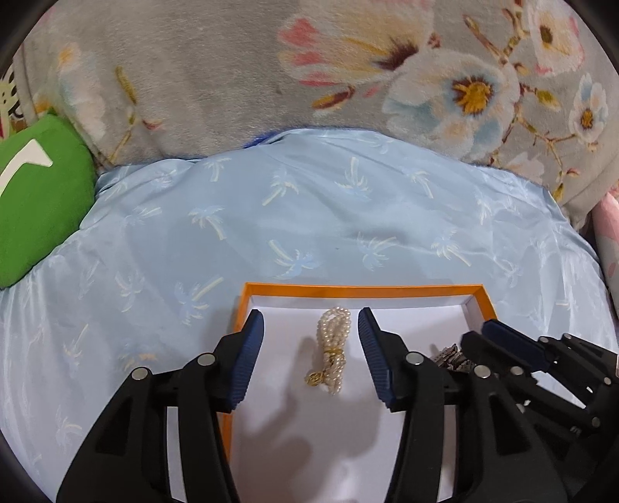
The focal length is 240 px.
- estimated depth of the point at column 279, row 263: 0.22 metres
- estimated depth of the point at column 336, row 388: 0.14 metres
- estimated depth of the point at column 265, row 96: 0.26 metres
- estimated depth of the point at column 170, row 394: 0.06 metres
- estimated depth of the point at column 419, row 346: 0.17 metres
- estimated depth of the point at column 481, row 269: 0.22 metres
